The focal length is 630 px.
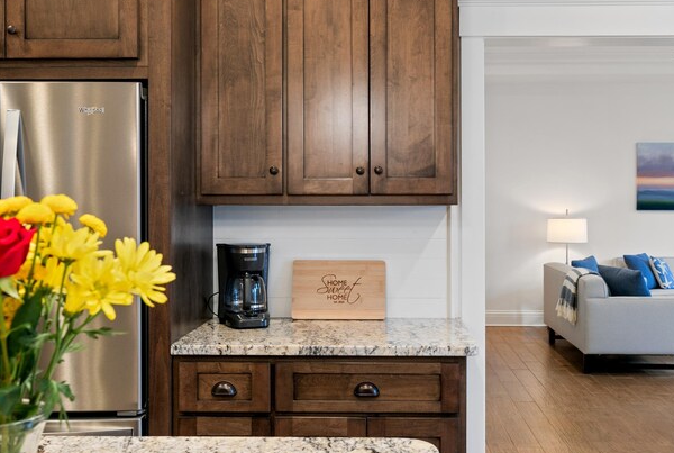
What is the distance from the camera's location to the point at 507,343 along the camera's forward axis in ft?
21.7

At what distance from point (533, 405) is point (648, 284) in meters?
3.14

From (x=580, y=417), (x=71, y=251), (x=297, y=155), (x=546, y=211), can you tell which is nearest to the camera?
(x=71, y=251)

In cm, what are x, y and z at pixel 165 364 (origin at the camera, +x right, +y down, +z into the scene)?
(-58, 46, 212)

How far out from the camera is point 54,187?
2058mm

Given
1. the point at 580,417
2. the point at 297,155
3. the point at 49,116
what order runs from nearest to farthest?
the point at 49,116 < the point at 297,155 < the point at 580,417

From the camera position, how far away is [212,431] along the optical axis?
2137 mm

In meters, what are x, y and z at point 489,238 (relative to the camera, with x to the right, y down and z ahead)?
(1.83, 0.15, 7.54)

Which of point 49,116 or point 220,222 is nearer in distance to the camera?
point 49,116

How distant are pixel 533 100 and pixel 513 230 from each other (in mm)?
1565

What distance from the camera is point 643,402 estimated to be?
4601mm

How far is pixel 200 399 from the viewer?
2141 mm

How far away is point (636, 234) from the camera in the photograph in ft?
24.5

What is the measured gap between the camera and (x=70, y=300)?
698 millimetres

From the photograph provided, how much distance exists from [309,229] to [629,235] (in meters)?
5.94

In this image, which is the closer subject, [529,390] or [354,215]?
[354,215]

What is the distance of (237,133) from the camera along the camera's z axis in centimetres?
243

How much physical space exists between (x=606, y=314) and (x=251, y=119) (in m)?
4.13

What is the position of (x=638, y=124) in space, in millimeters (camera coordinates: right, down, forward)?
(3578, -1213, 7447)

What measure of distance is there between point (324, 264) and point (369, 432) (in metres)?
0.78

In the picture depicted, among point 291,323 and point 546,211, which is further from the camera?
point 546,211

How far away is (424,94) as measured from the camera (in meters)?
2.40

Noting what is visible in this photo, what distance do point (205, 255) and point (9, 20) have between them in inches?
43.3
